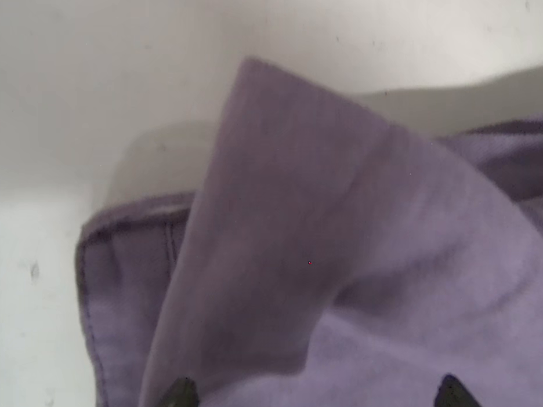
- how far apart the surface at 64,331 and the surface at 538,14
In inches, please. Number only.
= 11.0
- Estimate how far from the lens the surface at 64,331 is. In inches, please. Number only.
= 7.3
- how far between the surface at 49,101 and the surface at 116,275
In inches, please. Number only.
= 3.4
